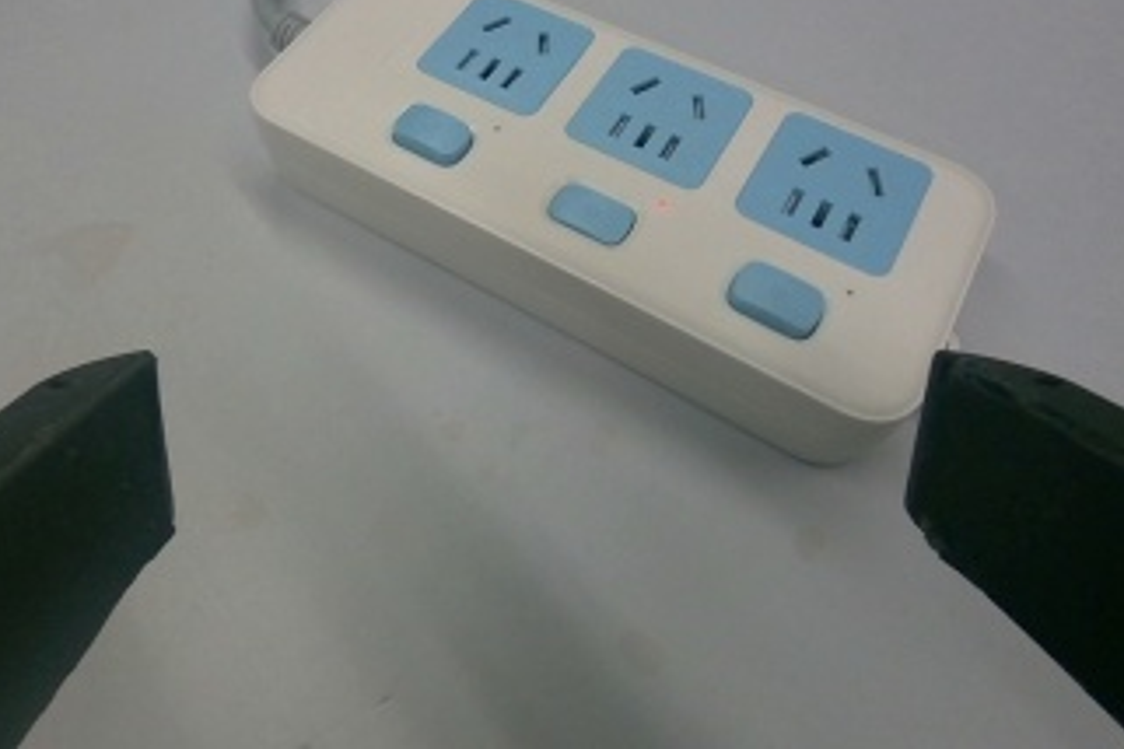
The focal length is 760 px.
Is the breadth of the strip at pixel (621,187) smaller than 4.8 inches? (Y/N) Y
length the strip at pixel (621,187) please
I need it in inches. 6.5 inches
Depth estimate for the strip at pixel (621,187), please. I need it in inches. 6.6 inches
